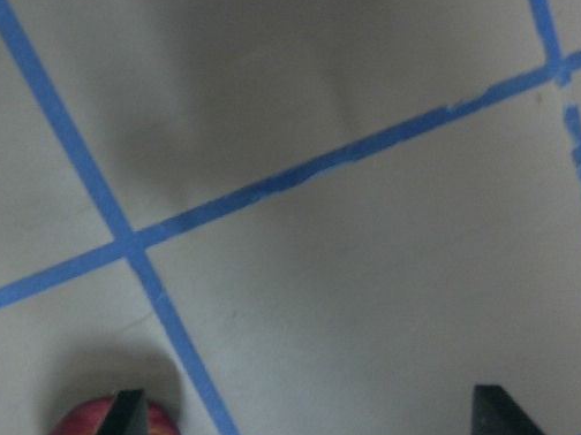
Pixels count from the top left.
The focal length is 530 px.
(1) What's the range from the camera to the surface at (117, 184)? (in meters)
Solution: It's roughly 0.252 meters from the lens.
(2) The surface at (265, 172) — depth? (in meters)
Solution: I'd estimate 0.265 meters.
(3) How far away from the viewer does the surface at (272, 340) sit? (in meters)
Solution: 0.291 meters.
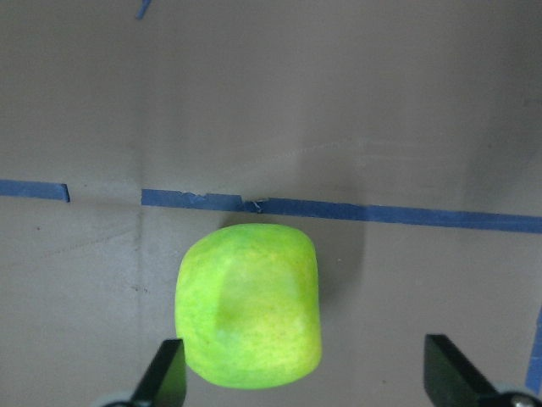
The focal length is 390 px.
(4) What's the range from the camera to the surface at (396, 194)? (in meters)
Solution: It's roughly 0.227 meters from the lens.
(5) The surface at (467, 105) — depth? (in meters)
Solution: I'd estimate 0.215 meters.
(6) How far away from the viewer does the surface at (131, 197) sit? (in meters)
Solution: 0.235 meters.
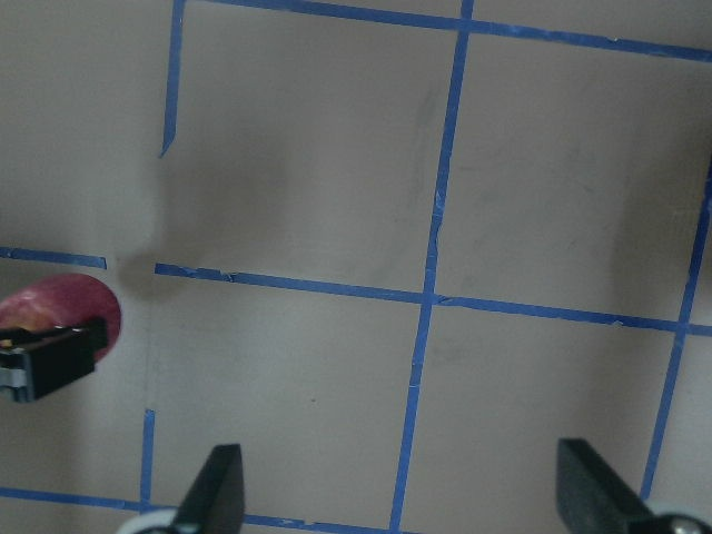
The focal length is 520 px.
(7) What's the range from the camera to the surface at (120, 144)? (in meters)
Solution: It's roughly 0.453 meters from the lens.
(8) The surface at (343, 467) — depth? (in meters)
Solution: I'd estimate 0.498 meters.
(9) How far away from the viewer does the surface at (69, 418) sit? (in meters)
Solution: 0.493 meters.
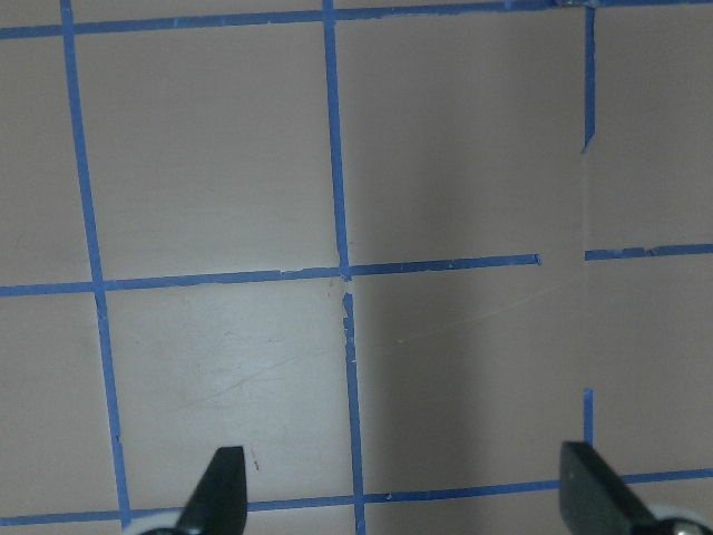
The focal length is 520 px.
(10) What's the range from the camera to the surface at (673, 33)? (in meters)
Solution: It's roughly 0.485 meters from the lens.
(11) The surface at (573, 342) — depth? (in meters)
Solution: I'd estimate 0.520 meters.
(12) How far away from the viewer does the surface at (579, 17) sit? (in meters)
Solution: 0.481 meters.
